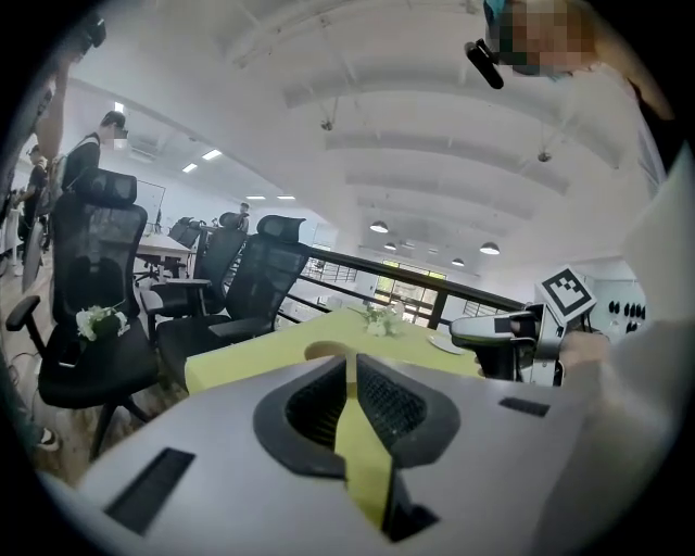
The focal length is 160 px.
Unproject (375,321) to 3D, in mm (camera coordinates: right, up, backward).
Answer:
(96, -153, -544)

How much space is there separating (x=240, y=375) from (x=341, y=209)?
5.26m

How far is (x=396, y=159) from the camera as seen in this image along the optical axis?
3.18m

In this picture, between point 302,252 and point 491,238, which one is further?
point 491,238

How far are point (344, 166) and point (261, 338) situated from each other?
4.81m

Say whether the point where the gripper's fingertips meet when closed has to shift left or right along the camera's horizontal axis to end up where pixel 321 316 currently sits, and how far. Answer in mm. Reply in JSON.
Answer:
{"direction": "left", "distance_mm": 100}

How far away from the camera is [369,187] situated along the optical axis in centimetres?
446.1

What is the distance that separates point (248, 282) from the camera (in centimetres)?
87.2

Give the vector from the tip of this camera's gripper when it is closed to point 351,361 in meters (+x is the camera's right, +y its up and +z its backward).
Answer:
(0.000, -0.103, -0.176)

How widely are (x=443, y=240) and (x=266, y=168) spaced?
5.78 m

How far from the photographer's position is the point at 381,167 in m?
3.62

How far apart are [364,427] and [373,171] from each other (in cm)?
479.0

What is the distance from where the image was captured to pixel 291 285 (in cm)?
79.2

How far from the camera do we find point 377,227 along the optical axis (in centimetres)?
426.2

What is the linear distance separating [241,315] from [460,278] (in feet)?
22.86

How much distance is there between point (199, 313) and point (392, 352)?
45.44 inches

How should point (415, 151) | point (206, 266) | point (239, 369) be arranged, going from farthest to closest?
point (415, 151), point (206, 266), point (239, 369)

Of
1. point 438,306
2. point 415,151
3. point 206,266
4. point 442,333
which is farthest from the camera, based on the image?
point 415,151

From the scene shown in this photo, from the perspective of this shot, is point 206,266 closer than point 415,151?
Yes

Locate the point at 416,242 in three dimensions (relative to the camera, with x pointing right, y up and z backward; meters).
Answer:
(2.646, 1.322, -5.909)

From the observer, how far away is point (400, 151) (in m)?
2.91

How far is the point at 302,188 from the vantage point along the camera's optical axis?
3.34 meters

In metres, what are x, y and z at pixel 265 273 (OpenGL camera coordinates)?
(-0.447, 0.023, -0.846)

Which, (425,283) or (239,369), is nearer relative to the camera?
(239,369)

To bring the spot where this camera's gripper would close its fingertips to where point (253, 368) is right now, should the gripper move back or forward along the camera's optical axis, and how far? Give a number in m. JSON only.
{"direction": "forward", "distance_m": 0.124}

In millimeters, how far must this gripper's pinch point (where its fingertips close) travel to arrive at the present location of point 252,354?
261

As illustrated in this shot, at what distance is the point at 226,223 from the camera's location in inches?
45.38
